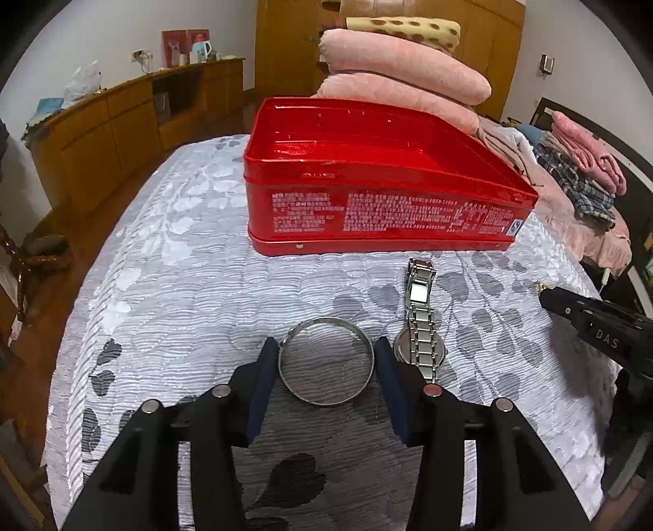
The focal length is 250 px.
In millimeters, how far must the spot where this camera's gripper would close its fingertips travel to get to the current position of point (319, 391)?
27

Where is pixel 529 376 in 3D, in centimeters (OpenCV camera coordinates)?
(14.0, 6.7, 12.0)

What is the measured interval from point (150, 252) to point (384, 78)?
3.019 feet

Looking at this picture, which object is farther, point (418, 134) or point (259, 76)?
point (259, 76)

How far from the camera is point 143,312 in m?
0.127

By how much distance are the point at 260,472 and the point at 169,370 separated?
0.070 m

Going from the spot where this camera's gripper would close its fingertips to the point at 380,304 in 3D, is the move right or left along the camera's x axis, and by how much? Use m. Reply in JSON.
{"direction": "right", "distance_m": 0.033}

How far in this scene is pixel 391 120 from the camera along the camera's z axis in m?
0.300

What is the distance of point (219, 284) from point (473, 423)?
15.0 centimetres

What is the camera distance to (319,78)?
2714mm

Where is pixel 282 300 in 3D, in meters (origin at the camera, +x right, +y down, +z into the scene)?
(-0.026, 0.013, 0.146)

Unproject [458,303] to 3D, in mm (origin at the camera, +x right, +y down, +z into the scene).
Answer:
(91, 17, 156)

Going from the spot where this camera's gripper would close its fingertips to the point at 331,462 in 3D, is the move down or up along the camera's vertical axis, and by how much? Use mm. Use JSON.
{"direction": "down", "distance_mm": 47}

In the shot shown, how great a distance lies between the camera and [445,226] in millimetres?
169

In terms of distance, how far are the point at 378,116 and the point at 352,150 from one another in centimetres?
6.9

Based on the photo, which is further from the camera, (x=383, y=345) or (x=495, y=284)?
(x=495, y=284)

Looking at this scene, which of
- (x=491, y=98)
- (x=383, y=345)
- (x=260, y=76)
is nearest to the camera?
(x=383, y=345)

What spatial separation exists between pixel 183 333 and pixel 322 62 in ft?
12.604

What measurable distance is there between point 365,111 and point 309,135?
8.6cm

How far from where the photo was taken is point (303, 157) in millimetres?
279

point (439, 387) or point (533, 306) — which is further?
point (533, 306)

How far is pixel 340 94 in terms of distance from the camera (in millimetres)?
725

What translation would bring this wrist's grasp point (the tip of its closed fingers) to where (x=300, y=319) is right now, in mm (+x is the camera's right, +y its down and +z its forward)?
(-14, -12, 8)

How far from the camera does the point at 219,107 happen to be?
1.787 metres

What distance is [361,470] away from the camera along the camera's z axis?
8.8 centimetres

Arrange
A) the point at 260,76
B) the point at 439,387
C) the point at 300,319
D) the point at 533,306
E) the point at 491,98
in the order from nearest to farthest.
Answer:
1. the point at 439,387
2. the point at 300,319
3. the point at 533,306
4. the point at 491,98
5. the point at 260,76

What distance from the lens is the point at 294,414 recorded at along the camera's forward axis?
10.4 centimetres
